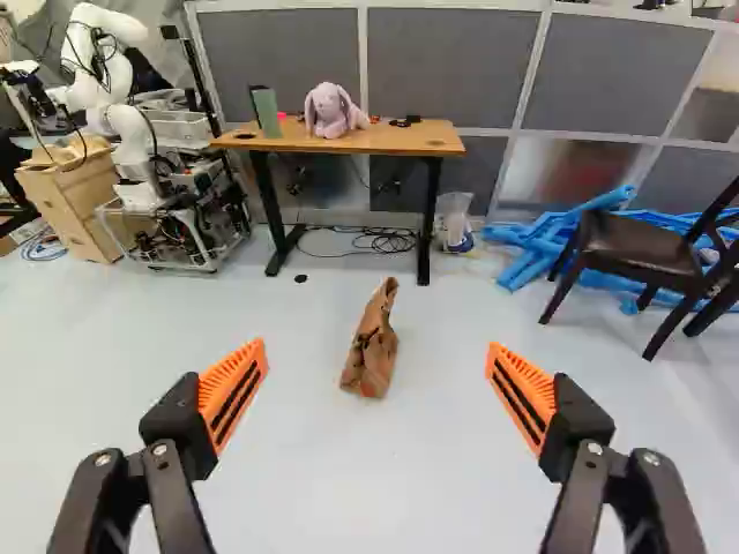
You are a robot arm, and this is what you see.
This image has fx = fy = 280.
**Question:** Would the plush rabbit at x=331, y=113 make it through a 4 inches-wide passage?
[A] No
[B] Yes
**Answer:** [A]

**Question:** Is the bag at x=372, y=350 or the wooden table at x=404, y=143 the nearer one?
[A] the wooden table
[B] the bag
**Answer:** [B]

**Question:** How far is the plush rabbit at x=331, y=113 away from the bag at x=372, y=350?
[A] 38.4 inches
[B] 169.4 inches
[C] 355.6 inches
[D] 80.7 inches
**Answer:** [A]

